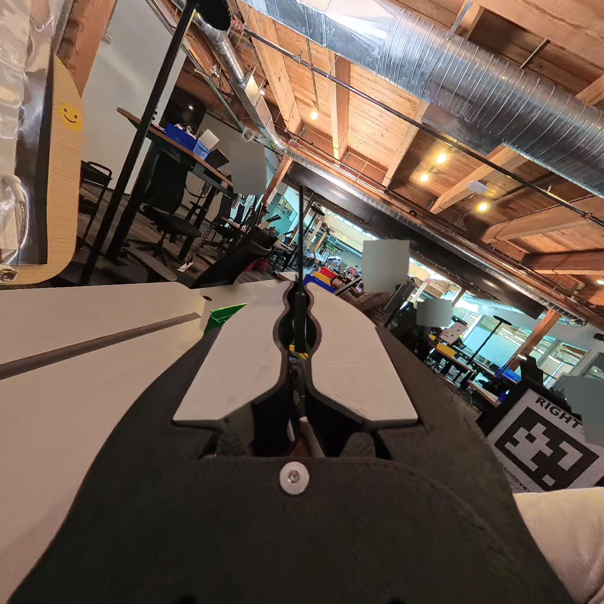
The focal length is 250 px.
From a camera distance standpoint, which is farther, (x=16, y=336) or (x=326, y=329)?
(x=16, y=336)

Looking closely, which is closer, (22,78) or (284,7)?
(22,78)

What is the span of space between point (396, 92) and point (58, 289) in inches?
175.84

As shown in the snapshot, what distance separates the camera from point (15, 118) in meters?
0.232

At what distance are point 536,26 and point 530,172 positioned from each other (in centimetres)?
246.7

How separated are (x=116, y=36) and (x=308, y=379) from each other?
592.5cm

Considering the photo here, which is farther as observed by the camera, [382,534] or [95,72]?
[95,72]

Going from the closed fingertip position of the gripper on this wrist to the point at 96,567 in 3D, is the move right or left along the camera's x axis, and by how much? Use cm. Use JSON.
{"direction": "left", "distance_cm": 3.0}

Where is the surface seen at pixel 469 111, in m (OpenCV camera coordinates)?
(1.330, -1.512, 2.009)

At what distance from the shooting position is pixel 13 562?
7.28 inches

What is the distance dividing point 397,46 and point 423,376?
2735 mm

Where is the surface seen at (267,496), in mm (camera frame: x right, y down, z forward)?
(-6, 36, 47)

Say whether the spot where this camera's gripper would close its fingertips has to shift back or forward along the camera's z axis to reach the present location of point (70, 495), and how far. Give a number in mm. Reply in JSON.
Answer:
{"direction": "forward", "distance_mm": 89}

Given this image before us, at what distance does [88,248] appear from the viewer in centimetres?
231.0

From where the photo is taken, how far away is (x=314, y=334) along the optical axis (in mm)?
95

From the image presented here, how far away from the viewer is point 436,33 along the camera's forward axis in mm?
1809

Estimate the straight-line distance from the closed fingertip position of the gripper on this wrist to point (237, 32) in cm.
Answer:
565.4

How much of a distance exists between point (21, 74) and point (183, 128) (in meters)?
2.331

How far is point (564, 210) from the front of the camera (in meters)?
3.542

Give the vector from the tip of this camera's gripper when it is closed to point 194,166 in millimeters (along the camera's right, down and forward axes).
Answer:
(-923, -1150, 2029)

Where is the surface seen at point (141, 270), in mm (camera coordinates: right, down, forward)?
(-845, -165, 1334)

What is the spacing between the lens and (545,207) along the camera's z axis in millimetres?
3976

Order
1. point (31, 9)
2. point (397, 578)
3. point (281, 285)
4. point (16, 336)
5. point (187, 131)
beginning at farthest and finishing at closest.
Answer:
point (187, 131) → point (16, 336) → point (31, 9) → point (281, 285) → point (397, 578)

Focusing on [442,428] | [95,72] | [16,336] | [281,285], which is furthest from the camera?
[95,72]

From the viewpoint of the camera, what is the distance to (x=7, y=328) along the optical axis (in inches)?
13.70

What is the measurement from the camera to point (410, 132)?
357.0cm

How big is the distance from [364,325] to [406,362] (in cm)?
2.1
